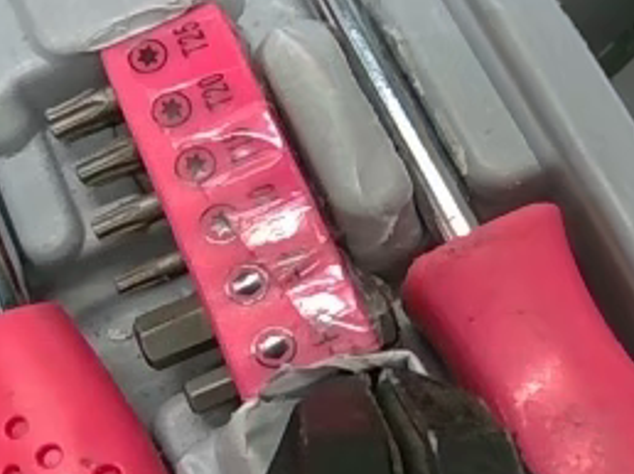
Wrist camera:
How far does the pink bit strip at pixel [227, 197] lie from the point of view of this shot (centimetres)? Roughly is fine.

11

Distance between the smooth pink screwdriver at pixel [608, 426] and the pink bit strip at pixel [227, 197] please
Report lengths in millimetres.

47

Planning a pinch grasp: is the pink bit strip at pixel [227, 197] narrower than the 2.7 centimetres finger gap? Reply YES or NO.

YES

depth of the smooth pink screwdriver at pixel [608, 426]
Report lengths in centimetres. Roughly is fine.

9

